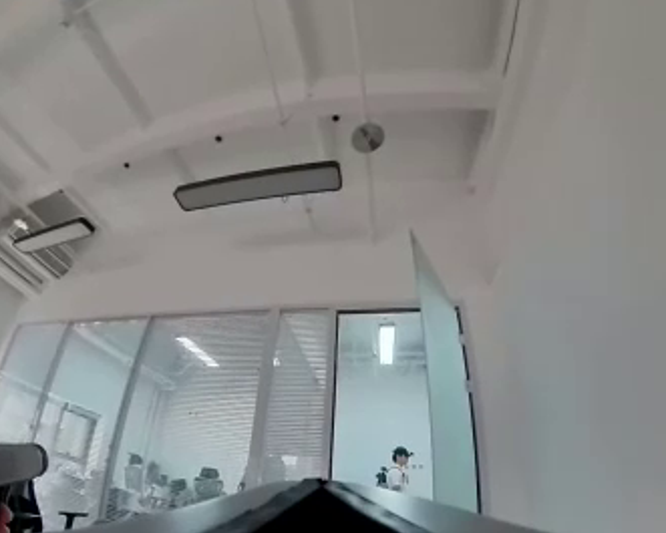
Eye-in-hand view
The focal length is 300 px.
<question>What depth would a depth sensor at the camera report for the spot at pixel <280, 413>?</question>
<answer>1.8 meters</answer>
<question>Give an estimate of the distance between the spot at pixel <246, 133> and the spot at pixel <226, 401>.</question>
<answer>2.2 meters</answer>
<question>How far off is the spot at pixel <491, 288> from the spot at pixel <133, 260>?</question>
<answer>3.4 meters</answer>
<question>Estimate the camera's range to the spot at pixel <246, 133>.</question>
<answer>2.6 meters</answer>
<question>Tell me the distance between the camera and the spot at pixel <133, 260>.</question>
<answer>3.0 meters</answer>
<question>The spot at pixel <514, 147> is how far from the camera?</question>
<answer>2.0 meters</answer>
<question>Can you see whether the spot at pixel <491, 288> or the spot at pixel <226, 401> is farther from the camera?</question>
<answer>the spot at pixel <491, 288></answer>
